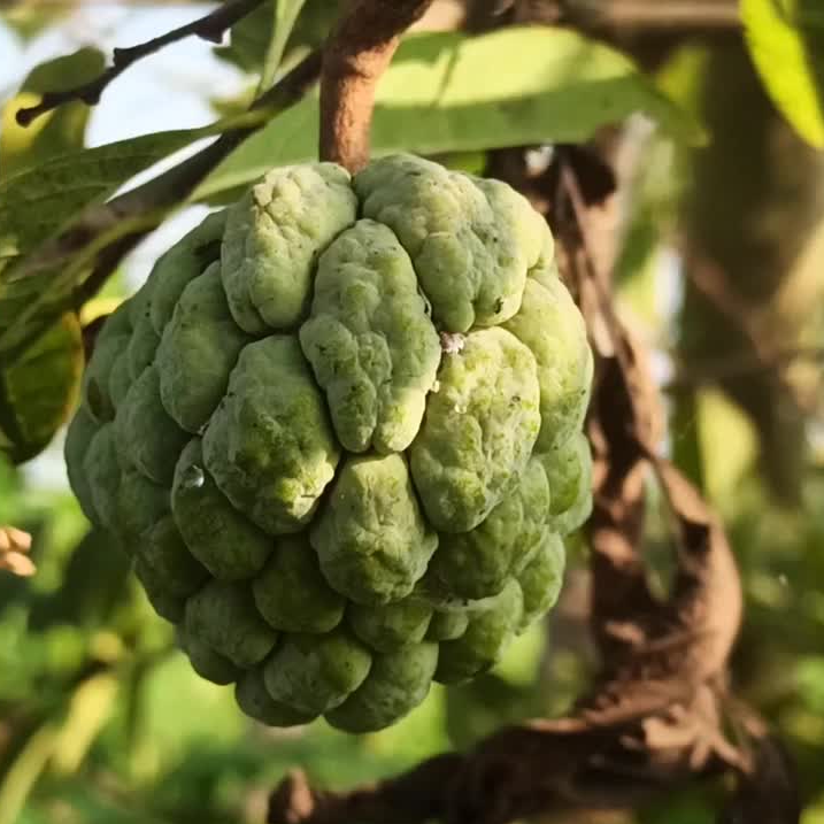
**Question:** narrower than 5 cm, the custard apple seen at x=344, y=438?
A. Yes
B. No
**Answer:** B. No

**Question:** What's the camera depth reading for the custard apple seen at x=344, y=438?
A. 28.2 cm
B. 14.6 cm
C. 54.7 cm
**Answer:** A. 28.2 cm

